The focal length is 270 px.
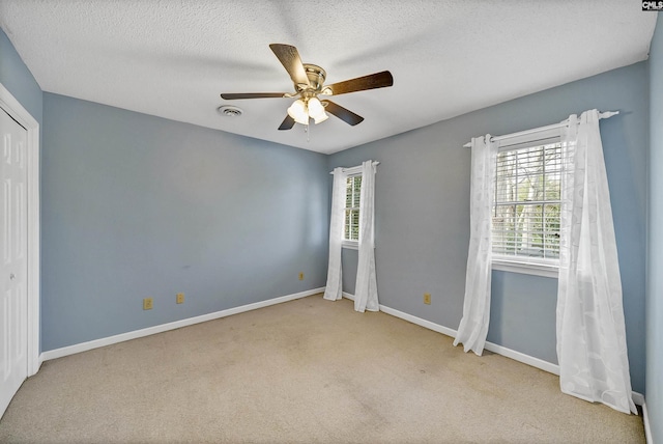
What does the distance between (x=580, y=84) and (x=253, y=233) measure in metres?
3.73

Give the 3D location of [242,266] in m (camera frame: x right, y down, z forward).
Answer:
(-1.22, 0.61, 3.66)

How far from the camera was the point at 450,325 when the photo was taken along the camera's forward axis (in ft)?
9.69

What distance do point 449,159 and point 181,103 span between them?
2848 mm

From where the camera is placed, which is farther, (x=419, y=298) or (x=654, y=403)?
(x=419, y=298)

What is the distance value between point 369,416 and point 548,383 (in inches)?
59.5

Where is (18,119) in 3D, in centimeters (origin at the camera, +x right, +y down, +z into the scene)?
(-228, -74, 193)

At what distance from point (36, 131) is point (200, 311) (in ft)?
7.54

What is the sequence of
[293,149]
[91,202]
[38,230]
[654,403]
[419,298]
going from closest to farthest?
[654,403]
[38,230]
[91,202]
[419,298]
[293,149]

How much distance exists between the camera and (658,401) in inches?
53.9

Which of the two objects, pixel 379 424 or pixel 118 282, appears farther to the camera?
pixel 118 282

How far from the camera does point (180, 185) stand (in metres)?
3.13

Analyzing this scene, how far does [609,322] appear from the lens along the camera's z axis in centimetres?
186

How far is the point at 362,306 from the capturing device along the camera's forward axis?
3.69m

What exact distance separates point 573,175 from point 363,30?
6.31 feet

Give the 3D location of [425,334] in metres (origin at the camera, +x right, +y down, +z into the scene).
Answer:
(1.06, 1.27, 2.99)

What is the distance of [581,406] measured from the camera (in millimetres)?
1855

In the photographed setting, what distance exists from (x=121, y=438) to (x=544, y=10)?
133 inches

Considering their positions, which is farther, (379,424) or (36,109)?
(36,109)

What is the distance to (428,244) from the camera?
10.4 feet

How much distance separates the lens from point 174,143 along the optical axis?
10.1ft

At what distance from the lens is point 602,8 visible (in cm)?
143

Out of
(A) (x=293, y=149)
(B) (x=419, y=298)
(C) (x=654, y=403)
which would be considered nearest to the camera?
(C) (x=654, y=403)
